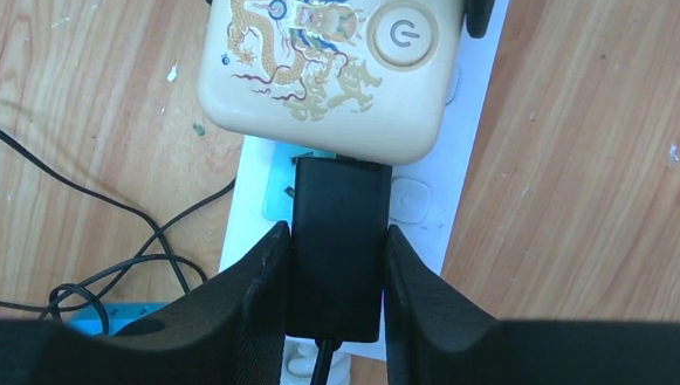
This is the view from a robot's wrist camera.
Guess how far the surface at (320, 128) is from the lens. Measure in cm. around 11.3 centimeters
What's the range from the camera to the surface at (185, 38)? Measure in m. around 0.206 meters
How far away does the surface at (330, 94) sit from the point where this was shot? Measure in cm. around 11.0 centimeters
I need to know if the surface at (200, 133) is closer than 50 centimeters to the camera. yes
